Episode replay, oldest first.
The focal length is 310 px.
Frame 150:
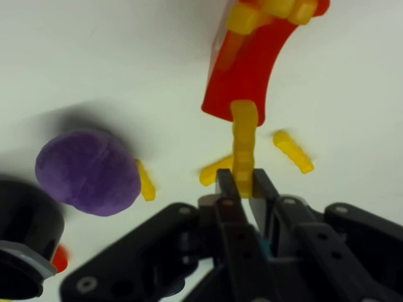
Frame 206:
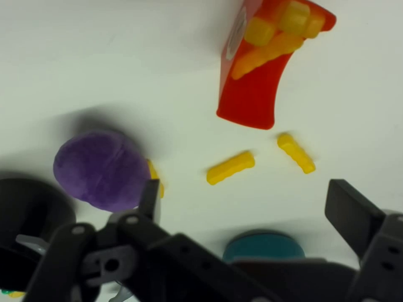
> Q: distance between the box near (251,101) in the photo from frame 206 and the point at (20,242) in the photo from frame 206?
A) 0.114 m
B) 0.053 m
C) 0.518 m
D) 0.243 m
D) 0.243 m
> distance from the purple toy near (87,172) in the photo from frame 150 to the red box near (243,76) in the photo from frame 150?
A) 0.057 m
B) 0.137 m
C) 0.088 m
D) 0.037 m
B) 0.137 m
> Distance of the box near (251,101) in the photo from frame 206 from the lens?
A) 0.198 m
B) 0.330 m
A) 0.198 m
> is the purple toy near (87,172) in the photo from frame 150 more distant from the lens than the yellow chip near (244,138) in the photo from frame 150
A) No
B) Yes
B) Yes
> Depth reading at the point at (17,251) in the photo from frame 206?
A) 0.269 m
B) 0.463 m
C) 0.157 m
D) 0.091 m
A) 0.269 m
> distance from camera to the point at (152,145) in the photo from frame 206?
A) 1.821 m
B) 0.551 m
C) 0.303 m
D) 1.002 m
C) 0.303 m
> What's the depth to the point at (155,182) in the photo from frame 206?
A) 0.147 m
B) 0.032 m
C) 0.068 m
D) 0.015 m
A) 0.147 m
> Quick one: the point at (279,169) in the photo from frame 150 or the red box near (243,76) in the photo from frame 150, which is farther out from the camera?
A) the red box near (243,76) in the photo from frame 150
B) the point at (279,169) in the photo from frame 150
B) the point at (279,169) in the photo from frame 150
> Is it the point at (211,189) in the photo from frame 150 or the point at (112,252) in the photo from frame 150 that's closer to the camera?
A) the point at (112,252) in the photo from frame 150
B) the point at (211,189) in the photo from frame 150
A) the point at (112,252) in the photo from frame 150
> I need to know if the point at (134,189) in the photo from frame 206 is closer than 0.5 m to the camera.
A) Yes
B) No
A) Yes
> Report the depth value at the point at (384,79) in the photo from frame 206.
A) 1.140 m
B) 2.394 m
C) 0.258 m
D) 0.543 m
C) 0.258 m
